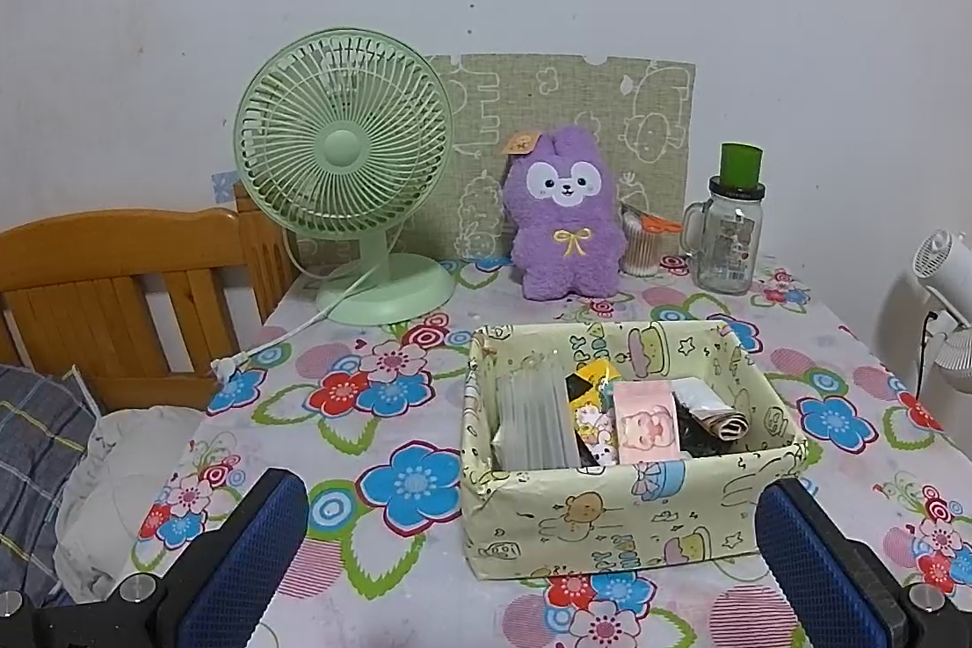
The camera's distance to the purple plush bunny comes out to 62.1 cm.
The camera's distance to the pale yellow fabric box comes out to 27.5 cm.
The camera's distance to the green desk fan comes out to 46.8 cm.
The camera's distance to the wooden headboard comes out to 68.8 cm.
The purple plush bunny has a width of 13.3 cm.
